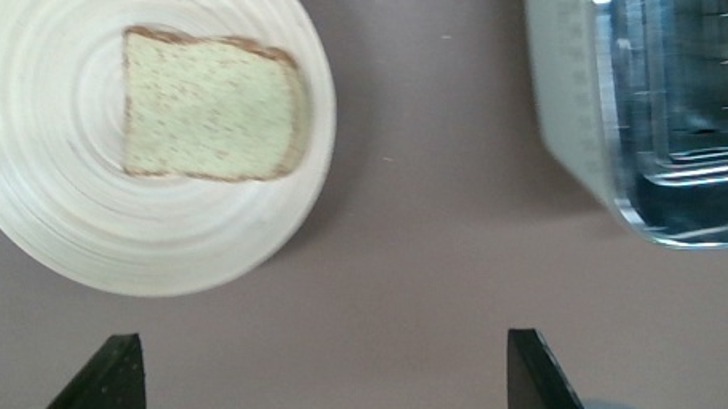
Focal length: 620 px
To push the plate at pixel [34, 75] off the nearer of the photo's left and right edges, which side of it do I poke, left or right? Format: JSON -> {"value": "right"}
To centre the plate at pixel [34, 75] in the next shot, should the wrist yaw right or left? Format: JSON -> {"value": "left"}
